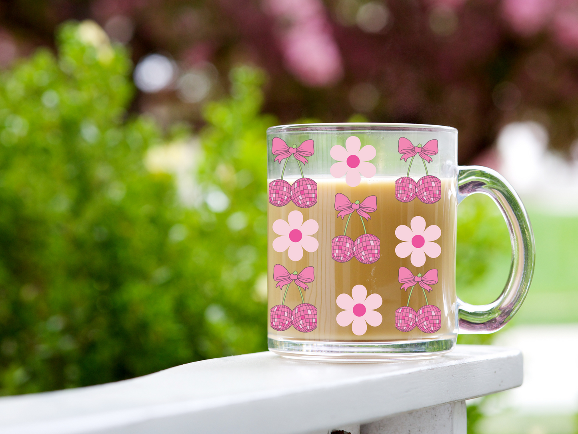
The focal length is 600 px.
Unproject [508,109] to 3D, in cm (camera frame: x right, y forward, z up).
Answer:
(185, 508, 91)

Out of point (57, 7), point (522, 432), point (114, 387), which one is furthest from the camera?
point (57, 7)

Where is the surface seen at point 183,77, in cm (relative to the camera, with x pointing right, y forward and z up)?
(-90, 508, 118)

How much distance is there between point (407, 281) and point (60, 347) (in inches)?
52.8

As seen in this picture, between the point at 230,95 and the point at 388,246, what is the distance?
4.38 metres

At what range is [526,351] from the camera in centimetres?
482

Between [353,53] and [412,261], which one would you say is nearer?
[412,261]

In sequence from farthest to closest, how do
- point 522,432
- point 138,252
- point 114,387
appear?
1. point 522,432
2. point 138,252
3. point 114,387

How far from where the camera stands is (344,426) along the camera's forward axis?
65 centimetres

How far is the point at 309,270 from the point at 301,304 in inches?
1.8

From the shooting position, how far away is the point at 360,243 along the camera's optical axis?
2.38 feet

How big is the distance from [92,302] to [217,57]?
11.2 ft

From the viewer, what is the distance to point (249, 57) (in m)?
4.56

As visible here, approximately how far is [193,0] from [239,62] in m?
0.56

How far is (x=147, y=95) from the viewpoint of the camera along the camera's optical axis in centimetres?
504

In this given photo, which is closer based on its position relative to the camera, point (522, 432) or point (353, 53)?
point (522, 432)

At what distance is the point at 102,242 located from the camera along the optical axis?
5.82 ft

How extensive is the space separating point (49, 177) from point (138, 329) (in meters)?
0.54

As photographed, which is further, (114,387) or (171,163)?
(171,163)

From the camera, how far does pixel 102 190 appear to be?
183 cm

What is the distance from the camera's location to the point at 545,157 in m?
5.89

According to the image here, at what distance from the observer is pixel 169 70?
16.7 feet

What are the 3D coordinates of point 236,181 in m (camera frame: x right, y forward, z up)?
(-0.17, 1.97, 0.12)
